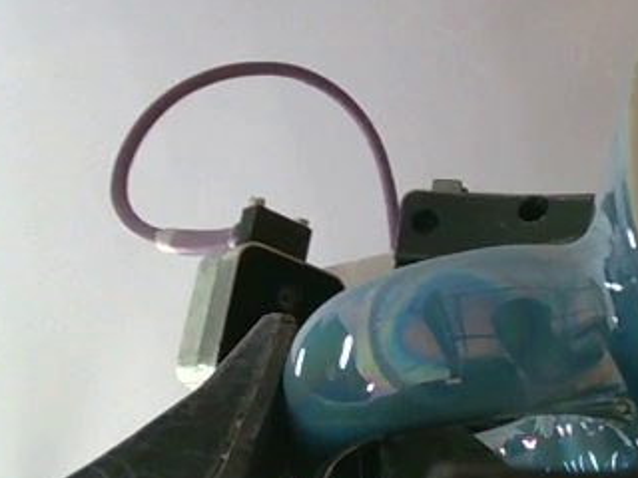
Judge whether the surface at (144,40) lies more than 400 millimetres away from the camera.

yep

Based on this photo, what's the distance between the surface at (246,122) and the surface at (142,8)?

around 13.9 centimetres

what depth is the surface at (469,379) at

around 10.8 centimetres

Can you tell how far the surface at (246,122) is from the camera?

around 81.4 centimetres

